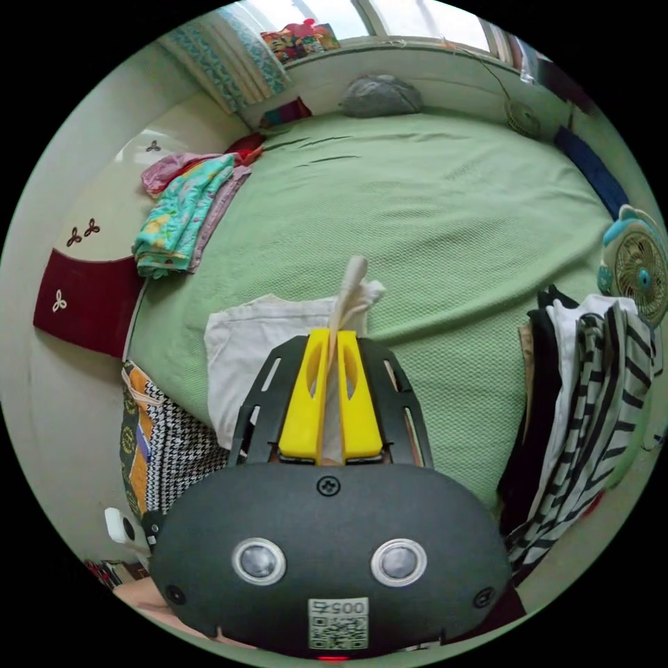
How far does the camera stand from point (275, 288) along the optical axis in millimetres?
380

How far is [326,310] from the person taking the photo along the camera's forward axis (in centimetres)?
33.6

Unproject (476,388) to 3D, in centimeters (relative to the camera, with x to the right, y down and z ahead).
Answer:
(21.0, 7.6, 24.3)

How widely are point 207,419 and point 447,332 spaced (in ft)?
1.844

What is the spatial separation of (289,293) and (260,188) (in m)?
0.505

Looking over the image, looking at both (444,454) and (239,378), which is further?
(239,378)

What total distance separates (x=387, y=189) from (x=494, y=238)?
263 millimetres

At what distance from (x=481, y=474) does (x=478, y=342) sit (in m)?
0.210

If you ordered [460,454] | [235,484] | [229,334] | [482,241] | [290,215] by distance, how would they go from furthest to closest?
[290,215] > [229,334] > [482,241] > [460,454] > [235,484]

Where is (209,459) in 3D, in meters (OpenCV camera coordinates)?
(-0.530, 0.510, 0.621)

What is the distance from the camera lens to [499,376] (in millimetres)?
232

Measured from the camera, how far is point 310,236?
39.2cm

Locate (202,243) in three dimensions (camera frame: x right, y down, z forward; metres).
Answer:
(-0.461, -0.322, 0.533)

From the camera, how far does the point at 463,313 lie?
0.856 feet

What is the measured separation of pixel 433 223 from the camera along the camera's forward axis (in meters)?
0.317

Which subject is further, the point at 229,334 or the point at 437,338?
the point at 229,334

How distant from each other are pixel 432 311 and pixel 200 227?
0.736m

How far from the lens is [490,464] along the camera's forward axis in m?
0.205

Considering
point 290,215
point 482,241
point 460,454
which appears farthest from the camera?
point 290,215

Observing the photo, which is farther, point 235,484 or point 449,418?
point 449,418

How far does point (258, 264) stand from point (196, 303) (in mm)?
237

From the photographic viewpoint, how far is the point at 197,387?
0.413 meters

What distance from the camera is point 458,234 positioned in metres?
0.296
